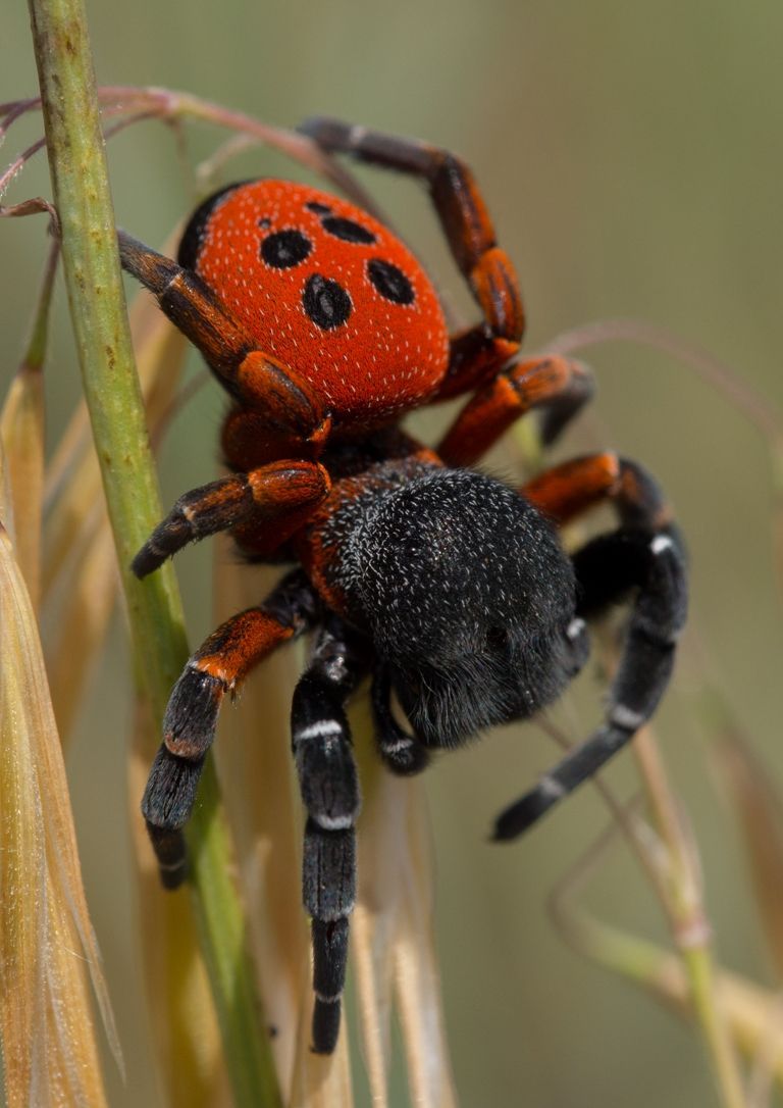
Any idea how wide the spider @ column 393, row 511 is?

I'd estimate 1.1 cm.

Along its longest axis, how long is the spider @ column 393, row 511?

Roughly 1.9 cm at its longest.

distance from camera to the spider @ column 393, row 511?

3.8 cm or so.

